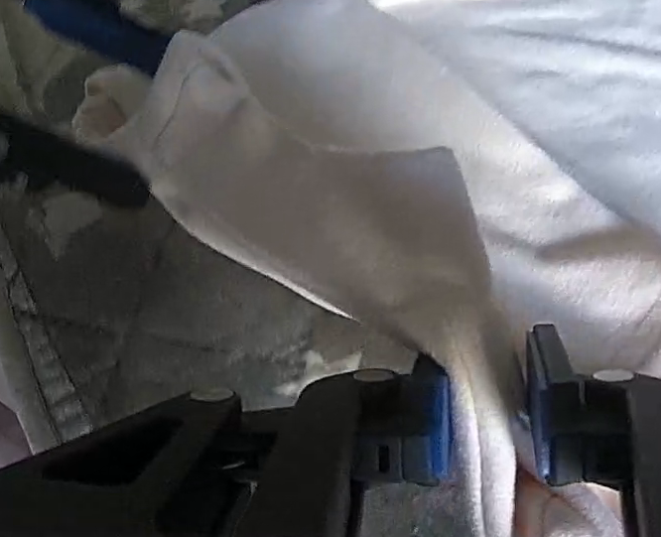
Which of these two is further from the camera: point (508, 282), point (287, 307)? Answer: Point (287, 307) is farther.
Judging from the image, how far is point (340, 71) from point (508, 282) in centimetres? Answer: It comes to 10.5 cm.
Less than 50 cm between the lens and point (69, 262)? Return a boolean. Answer: True
What's farther from the viewpoint: point (340, 71) or point (614, 283)? Answer: Point (340, 71) is farther.
